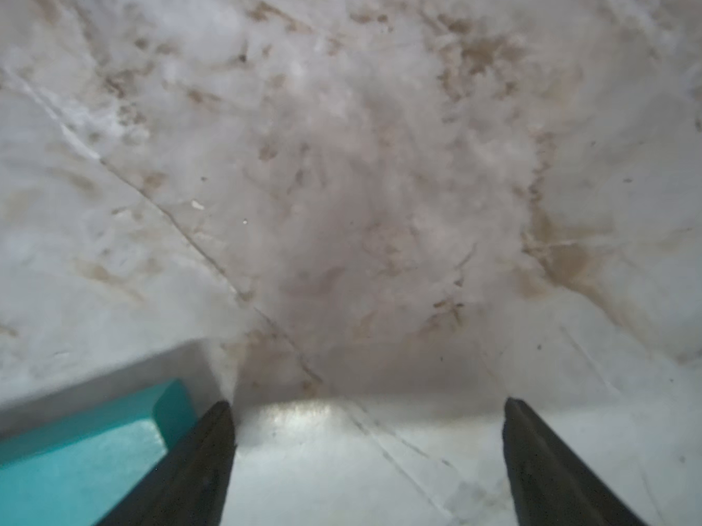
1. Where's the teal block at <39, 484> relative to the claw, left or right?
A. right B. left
B
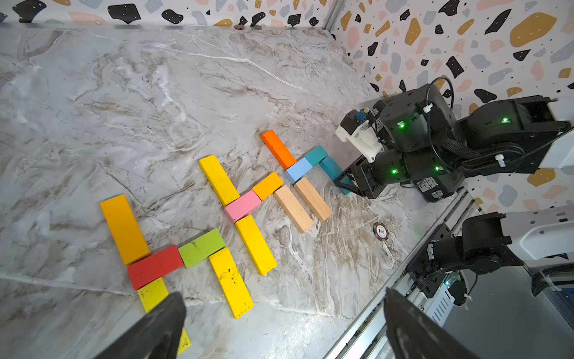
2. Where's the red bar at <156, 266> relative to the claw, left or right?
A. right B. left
B
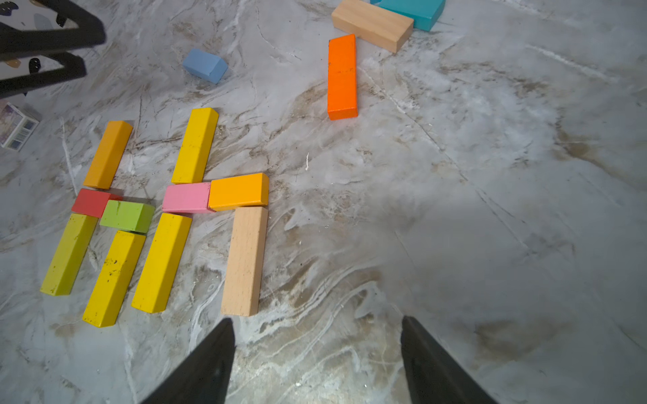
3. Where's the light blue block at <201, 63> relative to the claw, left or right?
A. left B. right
A
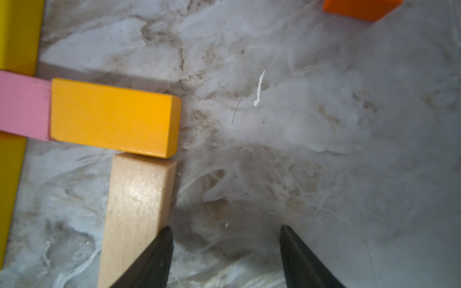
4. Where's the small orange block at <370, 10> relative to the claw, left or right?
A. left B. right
B
